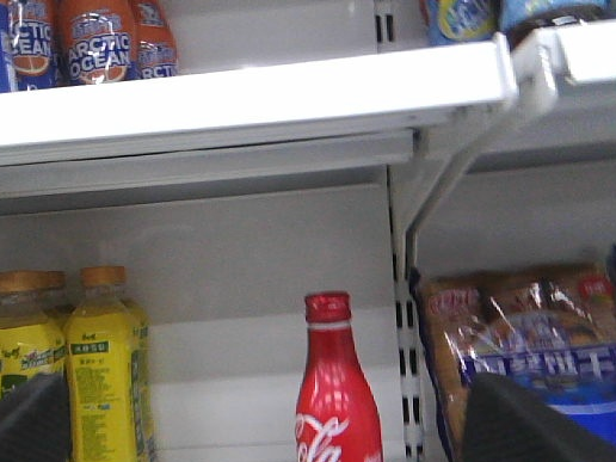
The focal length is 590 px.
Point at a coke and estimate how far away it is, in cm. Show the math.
Location: (342, 436)
Edge pixels: (295, 436), (379, 430)
Size in pixels = √((379 - 295)² + (436 - 430)²) = 84 px
True size ≈ 5.2 cm
Distance from the camera = focal length × true size / size in pixels = 590 × 5.2 / 84 = 36.5 cm
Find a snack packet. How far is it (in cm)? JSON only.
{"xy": [530, 358], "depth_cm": 52.3}
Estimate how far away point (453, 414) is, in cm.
53.1
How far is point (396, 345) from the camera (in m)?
0.624
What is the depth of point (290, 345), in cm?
62.6
